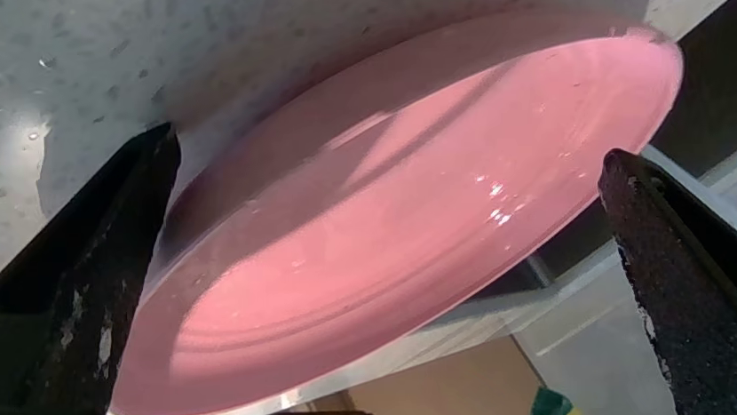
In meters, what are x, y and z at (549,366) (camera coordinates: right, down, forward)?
(0.263, 0.232, 0.877)

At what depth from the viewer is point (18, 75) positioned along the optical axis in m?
0.09

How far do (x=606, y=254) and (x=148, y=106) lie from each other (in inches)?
27.35

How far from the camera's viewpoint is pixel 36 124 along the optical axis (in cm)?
10.5

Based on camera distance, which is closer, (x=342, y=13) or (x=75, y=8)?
(x=75, y=8)

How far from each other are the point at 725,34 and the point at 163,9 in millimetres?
748

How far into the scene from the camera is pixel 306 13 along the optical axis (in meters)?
0.12

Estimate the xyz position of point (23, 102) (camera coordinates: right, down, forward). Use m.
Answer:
(-0.061, -0.019, 0.099)

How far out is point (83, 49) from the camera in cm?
9.7

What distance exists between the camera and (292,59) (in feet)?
0.43

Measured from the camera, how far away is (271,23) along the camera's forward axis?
0.12 meters

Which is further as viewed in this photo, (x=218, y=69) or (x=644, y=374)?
(x=644, y=374)

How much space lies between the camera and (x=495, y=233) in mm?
277

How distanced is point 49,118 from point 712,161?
73.5 centimetres

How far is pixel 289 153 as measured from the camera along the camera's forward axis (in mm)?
121

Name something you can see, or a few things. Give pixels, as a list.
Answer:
- plate [391,226]

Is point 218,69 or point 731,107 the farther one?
point 731,107

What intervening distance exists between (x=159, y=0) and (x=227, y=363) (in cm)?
18.0
